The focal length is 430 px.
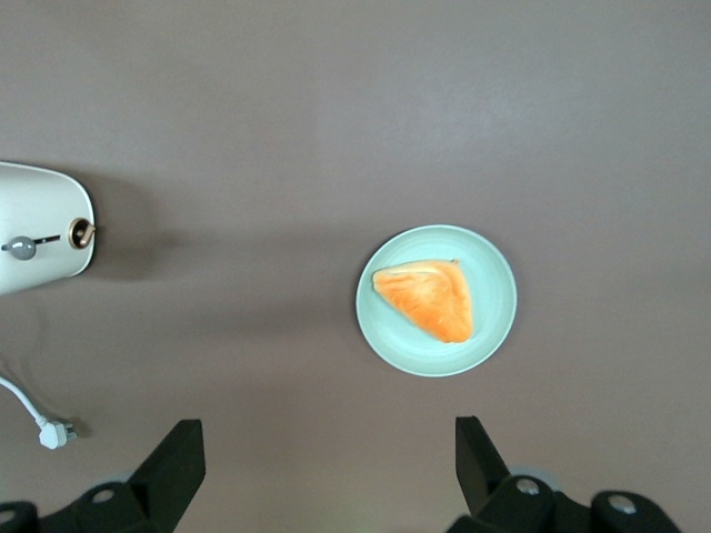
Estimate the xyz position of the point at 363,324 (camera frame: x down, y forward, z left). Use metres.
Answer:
(0.073, 0.542, -0.004)

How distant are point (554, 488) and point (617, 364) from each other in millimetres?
200

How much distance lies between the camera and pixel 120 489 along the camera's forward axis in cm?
9.8

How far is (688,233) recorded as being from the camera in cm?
52.4

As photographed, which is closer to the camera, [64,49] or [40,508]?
[64,49]

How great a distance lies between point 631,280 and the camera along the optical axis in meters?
0.54

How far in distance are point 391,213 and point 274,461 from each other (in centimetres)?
39.2

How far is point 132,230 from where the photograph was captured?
21.85 inches

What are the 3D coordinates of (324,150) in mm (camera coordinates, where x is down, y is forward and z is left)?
(-143, 523, 43)

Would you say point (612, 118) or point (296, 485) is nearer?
point (612, 118)

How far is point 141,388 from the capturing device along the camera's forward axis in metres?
0.60

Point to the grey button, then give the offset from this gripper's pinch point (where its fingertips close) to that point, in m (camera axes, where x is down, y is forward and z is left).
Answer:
(22, 248), offset (-0.072, 0.265, 0.325)

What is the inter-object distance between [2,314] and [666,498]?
3.168ft

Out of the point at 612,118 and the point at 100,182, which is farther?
the point at 100,182

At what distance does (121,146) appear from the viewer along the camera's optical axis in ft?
1.75

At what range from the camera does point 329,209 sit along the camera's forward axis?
0.54 m

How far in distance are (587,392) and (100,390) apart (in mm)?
677

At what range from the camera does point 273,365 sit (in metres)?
0.58
